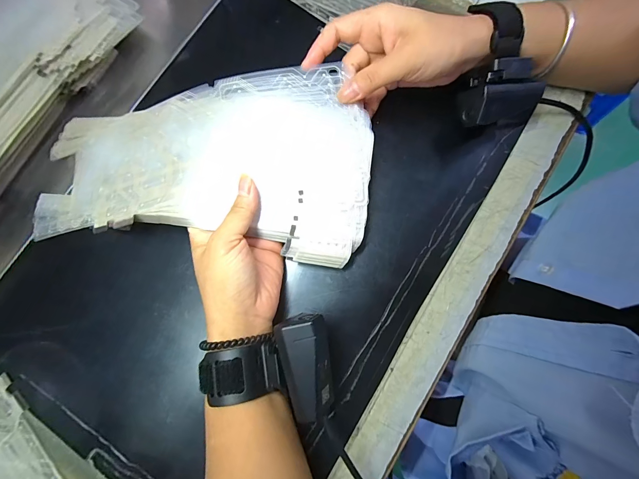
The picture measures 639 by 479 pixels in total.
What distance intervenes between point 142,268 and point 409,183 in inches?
10.42

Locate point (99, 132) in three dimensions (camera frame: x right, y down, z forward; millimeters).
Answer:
(-208, -101, 280)

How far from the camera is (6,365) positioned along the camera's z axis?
0.264m

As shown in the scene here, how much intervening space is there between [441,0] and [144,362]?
1.547 feet

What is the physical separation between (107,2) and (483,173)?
1.318 ft

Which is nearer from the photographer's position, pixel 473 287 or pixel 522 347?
pixel 522 347

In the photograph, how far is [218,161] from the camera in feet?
0.796

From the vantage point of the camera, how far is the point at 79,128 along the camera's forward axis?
0.290 meters

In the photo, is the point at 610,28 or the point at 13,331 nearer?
the point at 610,28

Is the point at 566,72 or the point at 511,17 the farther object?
the point at 566,72

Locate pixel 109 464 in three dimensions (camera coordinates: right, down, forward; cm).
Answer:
(-17.3, 18.5, 24.4)

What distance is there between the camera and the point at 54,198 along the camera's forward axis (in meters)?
0.276

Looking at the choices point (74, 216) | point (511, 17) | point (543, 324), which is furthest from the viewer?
point (74, 216)

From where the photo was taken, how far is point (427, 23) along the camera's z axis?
9.06 inches

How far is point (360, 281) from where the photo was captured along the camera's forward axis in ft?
0.877

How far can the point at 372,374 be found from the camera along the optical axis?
9.95 inches

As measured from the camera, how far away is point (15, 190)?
301 millimetres

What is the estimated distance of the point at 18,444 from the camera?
0.821ft

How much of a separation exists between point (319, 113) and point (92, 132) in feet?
0.713

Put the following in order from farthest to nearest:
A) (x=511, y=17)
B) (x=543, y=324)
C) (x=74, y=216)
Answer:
1. (x=74, y=216)
2. (x=511, y=17)
3. (x=543, y=324)

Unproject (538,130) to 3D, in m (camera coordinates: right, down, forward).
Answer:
(0.216, -0.107, 0.292)

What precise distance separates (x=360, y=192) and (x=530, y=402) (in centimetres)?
18.2

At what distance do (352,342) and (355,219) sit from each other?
0.106 meters
